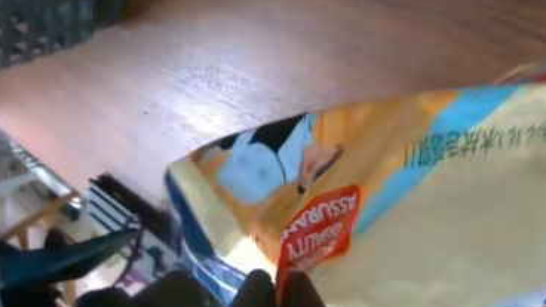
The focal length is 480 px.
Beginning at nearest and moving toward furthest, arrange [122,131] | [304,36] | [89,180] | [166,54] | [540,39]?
[540,39] → [304,36] → [166,54] → [122,131] → [89,180]

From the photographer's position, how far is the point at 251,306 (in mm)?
78

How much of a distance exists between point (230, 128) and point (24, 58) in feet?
0.652

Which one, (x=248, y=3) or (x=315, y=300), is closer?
(x=315, y=300)

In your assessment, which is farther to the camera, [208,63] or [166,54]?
[166,54]

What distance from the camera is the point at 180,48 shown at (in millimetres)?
471

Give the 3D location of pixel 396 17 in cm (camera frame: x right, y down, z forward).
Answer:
(8.7, -9.6, 33.2)

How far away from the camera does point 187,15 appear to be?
0.451m

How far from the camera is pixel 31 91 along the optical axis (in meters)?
0.676

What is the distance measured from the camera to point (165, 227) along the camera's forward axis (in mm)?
569

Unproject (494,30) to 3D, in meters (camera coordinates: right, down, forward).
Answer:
(0.140, -0.078, 0.298)

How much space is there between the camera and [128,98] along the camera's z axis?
1.792 ft

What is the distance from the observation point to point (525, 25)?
0.941 ft

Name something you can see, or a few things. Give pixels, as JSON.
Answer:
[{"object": "bag", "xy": [475, 209]}]

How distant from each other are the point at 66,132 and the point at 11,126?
6.29 inches

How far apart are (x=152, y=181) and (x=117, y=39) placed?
0.550ft

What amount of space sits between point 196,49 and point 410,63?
0.212 metres

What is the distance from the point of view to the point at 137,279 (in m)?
0.583
